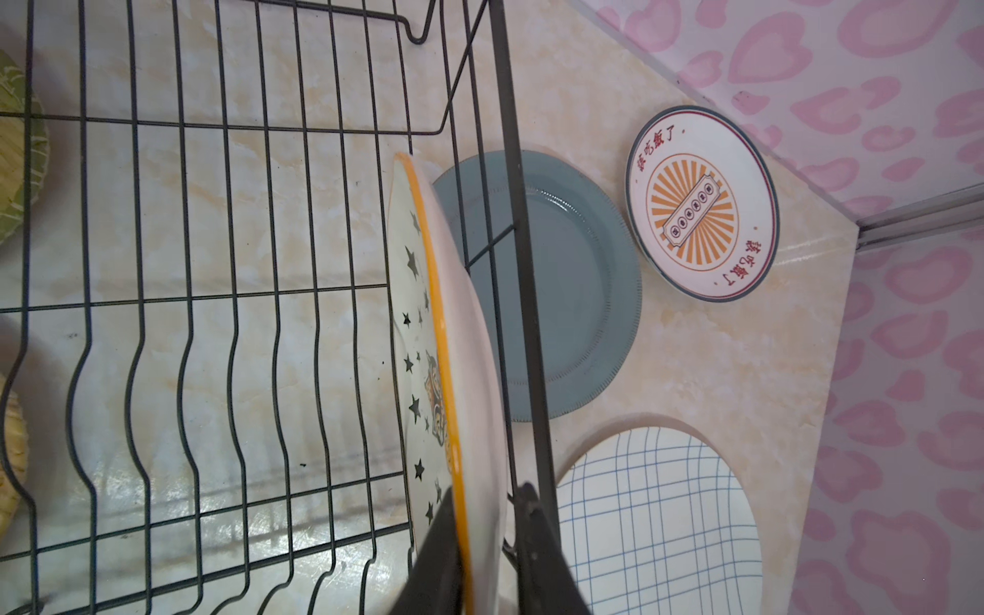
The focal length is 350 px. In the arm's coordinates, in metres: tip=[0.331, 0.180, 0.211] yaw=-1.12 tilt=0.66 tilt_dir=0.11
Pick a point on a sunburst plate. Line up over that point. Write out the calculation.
Sunburst plate: pixel (700, 203)
Spot straight below the gripper: (485, 506)
Gap right in the picture ≈ 0.298 m
Gap up in the picture ≈ 0.200 m
Picture right, in the arm's axes = (cos(yaw), sin(yaw)) = (cos(-1.12), sin(-1.12)) = (0.436, -0.900)
Picture up, in the arm's axes = (-sin(yaw), cos(yaw)) = (0.900, 0.436)
Move = gap right * picture right + gap up * picture up = 0.298 * (0.436, -0.900) + 0.200 * (0.900, 0.436) = (0.310, -0.181) m
Goal = tip + move = (0.331, 0.180) + (0.310, -0.181) = (0.641, -0.001) m
Length of the move = sqrt(0.310^2 + (-0.181)^2) = 0.359 m
Lined up already (within 0.02 m)? 0.359 >= 0.02, so no
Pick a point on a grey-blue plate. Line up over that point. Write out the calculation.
Grey-blue plate: pixel (575, 298)
Spot straight below the gripper: (485, 506)
Gap right in the picture ≈ 0.140 m
Gap up in the picture ≈ 0.093 m
Picture right, in the arm's axes = (cos(yaw), sin(yaw)) = (cos(-1.12), sin(-1.12)) = (0.436, -0.900)
Picture up, in the arm's axes = (-sin(yaw), cos(yaw)) = (0.900, 0.436)
Move = gap right * picture right + gap up * picture up = 0.140 * (0.436, -0.900) + 0.093 * (0.900, 0.436) = (0.145, -0.085) m
Goal = tip + move = (0.331, 0.180) + (0.145, -0.085) = (0.476, 0.095) m
Length of the move = sqrt(0.145^2 + (-0.085)^2) = 0.168 m
Lined up already (within 0.02 m)? 0.168 >= 0.02, so no
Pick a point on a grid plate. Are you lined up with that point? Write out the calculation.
Grid plate: pixel (660, 521)
Spot straight below the gripper: (485, 506)
Gap right in the picture ≈ 0.223 m
Gap up in the picture ≈ -0.104 m
Picture right, in the arm's axes = (cos(yaw), sin(yaw)) = (cos(-1.12), sin(-1.12)) = (0.436, -0.900)
Picture up, in the arm's axes = (-sin(yaw), cos(yaw)) = (0.900, 0.436)
Move = gap right * picture right + gap up * picture up = 0.223 * (0.436, -0.900) + (-0.104) * (0.900, 0.436) = (0.004, -0.246) m
Goal = tip + move = (0.331, 0.180) + (0.004, -0.246) = (0.335, -0.066) m
Length of the move = sqrt(0.004^2 + (-0.246)^2) = 0.246 m
Lined up (within 0.02 m)? 0.246 >= 0.02, so no
